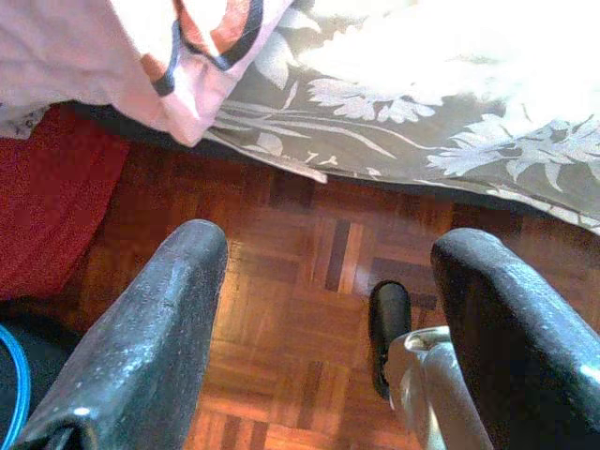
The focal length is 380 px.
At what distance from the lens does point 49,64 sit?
28.1cm

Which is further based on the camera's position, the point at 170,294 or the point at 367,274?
the point at 367,274

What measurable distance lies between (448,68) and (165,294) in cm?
26.6

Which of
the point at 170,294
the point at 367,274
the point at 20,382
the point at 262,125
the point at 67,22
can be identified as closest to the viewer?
the point at 170,294

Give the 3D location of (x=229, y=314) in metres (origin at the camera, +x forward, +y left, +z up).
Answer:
(0.681, 0.128, -0.162)

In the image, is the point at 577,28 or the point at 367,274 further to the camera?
the point at 367,274

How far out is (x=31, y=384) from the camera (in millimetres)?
466

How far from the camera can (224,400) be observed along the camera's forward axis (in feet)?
2.214

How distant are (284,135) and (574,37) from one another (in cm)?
24.1

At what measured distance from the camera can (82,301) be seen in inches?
27.21

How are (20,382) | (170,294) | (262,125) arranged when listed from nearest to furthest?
(170,294) < (262,125) < (20,382)

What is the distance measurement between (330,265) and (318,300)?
0.215ft

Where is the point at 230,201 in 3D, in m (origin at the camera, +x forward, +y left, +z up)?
(0.693, 0.129, 0.044)

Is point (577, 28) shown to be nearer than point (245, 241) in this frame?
Yes

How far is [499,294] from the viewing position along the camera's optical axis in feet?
0.227

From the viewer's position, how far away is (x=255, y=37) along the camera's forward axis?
23.7 cm

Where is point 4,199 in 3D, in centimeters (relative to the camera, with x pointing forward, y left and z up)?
(46.8, 36.9, 3.2)

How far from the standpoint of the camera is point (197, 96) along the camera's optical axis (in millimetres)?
247

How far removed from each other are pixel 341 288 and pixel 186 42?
52.5 centimetres

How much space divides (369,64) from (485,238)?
0.714ft

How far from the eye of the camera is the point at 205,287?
0.078 metres

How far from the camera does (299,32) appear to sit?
25.4 centimetres

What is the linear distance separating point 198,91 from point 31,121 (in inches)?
10.88
